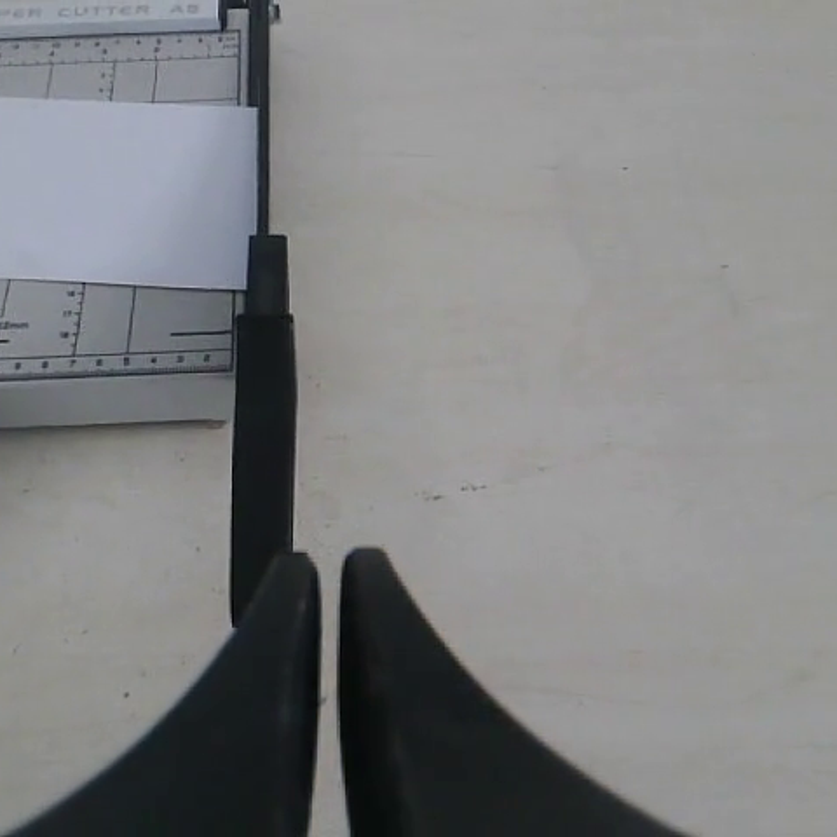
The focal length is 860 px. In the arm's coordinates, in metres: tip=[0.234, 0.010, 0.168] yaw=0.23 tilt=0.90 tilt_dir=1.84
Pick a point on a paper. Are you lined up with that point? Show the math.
Paper: pixel (110, 192)
Spot straight below the gripper: (344, 778)
Offset right in the picture ~ -0.101 m
Offset up in the picture ~ 0.227 m
Picture right, in the arm's axes = (cos(yaw), sin(yaw)) = (cos(0.23), sin(0.23)) = (0.974, 0.228)
Picture up, in the arm's axes = (-sin(yaw), cos(yaw)) = (-0.228, 0.974)
Move = offset right * picture right + offset up * picture up = -0.101 * (0.974, 0.228) + 0.227 * (-0.228, 0.974) = (-0.150, 0.198) m
New position = tip + move = (0.234, 0.010) + (-0.150, 0.198) = (0.084, 0.208) m
Distance to move = sqrt((-0.150)**2 + 0.198**2) = 0.248 m
Lined up (within 0.02 m)? 0.248 >= 0.02, so no
